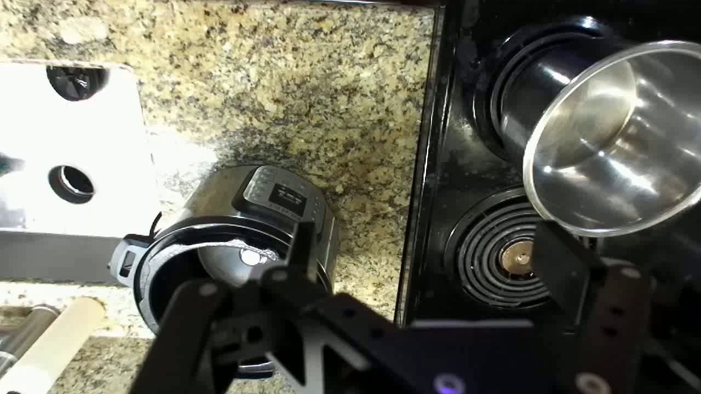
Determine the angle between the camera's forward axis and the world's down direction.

29°.

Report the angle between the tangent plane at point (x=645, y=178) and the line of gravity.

13°.

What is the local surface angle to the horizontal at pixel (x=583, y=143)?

15°.

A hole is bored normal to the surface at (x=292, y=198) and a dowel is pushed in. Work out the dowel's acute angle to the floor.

1°.

